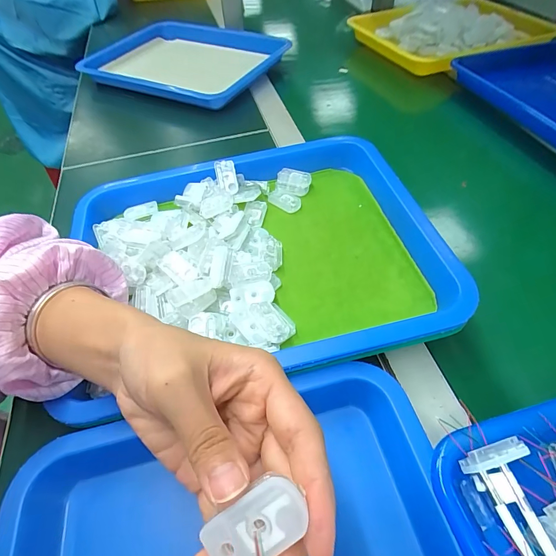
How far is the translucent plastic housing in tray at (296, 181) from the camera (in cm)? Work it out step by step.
Edge pixels: (276, 177), (310, 186)
Physical size ≈ 3.9 cm
Size in the image = √((310 - 276)² + (186 - 177)²) = 35 px
Focal length ≈ 350 px
Distance from the camera = focal length · physical size / size in the image = 350 · 3.9 / 35 = 39.0 cm
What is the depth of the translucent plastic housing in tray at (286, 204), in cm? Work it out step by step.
Edge pixels: (268, 194), (300, 208)
Physical size ≈ 3.9 cm
Size in the image = √((300 - 268)² + (208 - 194)²) = 35 px
Distance from the camera = focal length · physical size / size in the image = 350 · 3.9 / 35 = 39.0 cm
